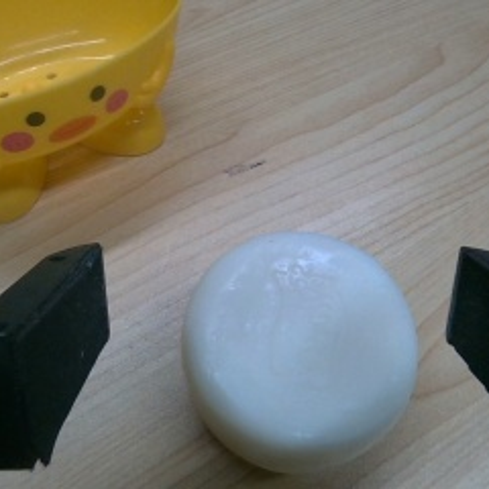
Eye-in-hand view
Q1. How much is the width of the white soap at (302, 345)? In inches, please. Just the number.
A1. 2.4

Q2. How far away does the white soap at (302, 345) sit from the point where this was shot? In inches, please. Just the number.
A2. 4.5

